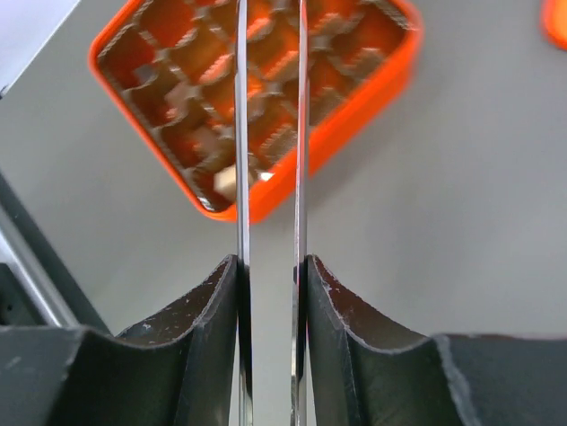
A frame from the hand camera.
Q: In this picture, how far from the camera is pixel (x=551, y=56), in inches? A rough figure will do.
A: Estimated at 9 inches.
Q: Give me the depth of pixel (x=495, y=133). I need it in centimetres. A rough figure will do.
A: 24 centimetres, roughly.
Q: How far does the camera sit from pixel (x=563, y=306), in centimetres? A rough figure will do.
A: 22 centimetres from the camera.
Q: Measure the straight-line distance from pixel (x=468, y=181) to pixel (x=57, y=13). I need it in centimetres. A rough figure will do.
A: Roughly 43 centimetres.
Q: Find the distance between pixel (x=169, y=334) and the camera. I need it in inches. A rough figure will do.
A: About 3 inches from the camera.
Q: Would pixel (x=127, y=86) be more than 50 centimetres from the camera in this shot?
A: No.
